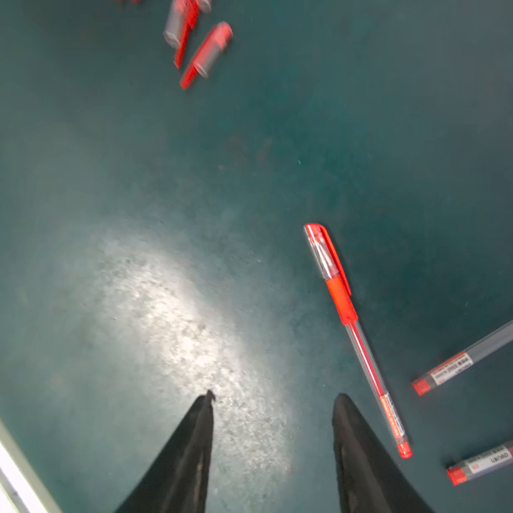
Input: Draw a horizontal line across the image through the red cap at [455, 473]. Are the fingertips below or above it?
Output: In the image, the fingertips are above the red cap at [455, 473].
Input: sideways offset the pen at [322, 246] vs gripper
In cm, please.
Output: 3.6 centimetres to the right.
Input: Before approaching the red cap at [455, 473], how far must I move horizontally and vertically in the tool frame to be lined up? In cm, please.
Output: The gripper should go 11.7 centimetres to the right and 10.7 centimetres down.
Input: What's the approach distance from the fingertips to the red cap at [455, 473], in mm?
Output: 41 millimetres more.
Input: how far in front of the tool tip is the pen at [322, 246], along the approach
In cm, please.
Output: About 11.3 centimetres along the axis.
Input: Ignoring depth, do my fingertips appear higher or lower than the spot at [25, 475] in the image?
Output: In the image, the fingertips appear higher than the spot at [25, 475].
